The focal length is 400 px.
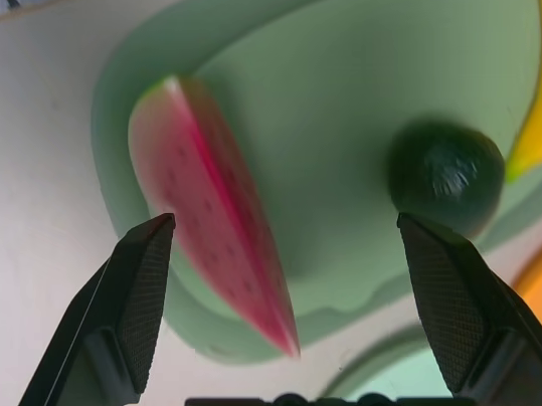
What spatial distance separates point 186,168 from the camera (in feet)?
0.539

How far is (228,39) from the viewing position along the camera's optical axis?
17.8 cm

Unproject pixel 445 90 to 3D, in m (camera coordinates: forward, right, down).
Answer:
(0.232, 0.101, -0.065)

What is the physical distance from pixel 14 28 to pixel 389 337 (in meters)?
0.287

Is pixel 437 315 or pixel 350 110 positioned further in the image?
pixel 350 110

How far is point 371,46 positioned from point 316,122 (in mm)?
48

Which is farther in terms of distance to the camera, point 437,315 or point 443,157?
point 443,157

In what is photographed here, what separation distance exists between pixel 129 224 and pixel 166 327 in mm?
66

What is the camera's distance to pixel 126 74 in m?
0.168

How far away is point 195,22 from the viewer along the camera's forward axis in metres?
0.171

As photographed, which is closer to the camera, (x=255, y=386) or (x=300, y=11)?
(x=300, y=11)

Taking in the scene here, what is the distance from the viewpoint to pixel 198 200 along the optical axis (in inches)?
6.66

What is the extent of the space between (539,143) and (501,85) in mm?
48

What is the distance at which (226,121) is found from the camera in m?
0.190

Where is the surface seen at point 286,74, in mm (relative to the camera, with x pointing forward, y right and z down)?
(194, 7, -63)

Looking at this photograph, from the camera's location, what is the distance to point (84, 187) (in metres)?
0.178

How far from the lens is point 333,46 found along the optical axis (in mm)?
197
